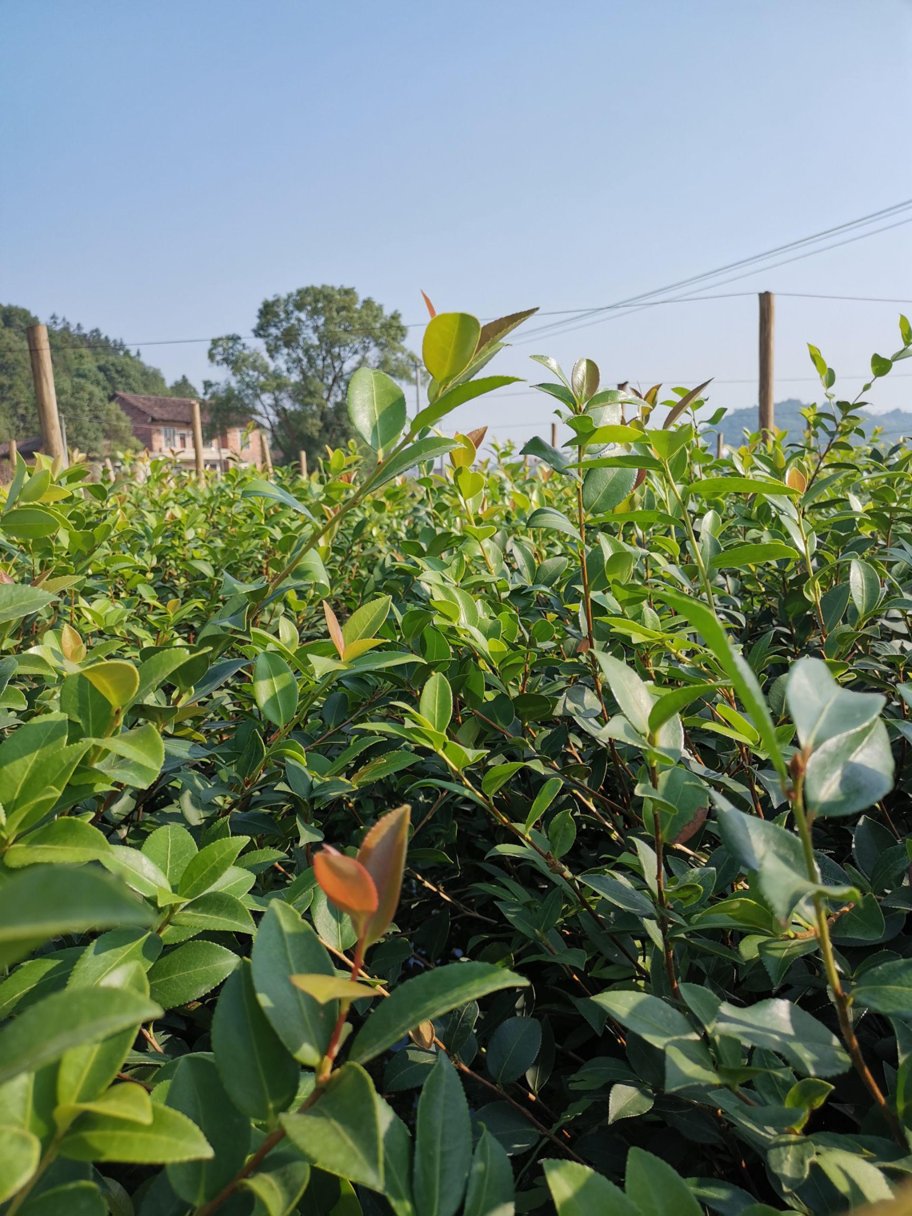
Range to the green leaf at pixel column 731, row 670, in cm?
32.0 cm
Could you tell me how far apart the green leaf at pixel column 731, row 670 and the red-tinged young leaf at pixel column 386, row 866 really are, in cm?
13.2 cm
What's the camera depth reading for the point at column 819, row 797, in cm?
33.1 cm
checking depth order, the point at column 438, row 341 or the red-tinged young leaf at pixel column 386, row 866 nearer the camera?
the red-tinged young leaf at pixel column 386, row 866
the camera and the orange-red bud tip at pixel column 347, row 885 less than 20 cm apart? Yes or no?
no
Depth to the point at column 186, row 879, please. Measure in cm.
43.9 cm
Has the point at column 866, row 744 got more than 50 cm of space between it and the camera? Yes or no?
no
